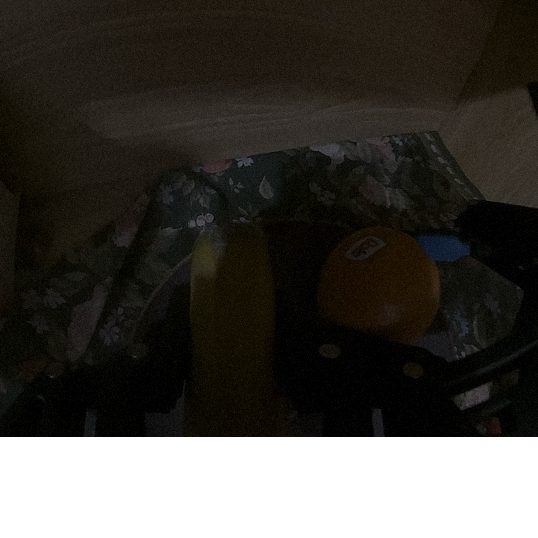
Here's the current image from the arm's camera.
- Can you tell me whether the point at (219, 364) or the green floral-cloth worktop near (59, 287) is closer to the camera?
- The point at (219, 364).
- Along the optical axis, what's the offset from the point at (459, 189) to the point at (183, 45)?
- Approximately -0.148 metres.
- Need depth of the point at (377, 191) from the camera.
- Approximately 0.258 metres.
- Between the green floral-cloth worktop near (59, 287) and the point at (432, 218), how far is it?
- Approximately 0.314 metres.
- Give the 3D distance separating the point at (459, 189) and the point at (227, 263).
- Approximately 0.330 metres.
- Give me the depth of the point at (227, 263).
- Approximately 0.095 metres.
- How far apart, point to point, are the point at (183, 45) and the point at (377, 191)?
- Approximately 0.208 metres.
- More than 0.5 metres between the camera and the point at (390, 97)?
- No.
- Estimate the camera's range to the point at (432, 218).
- Approximately 0.248 metres.
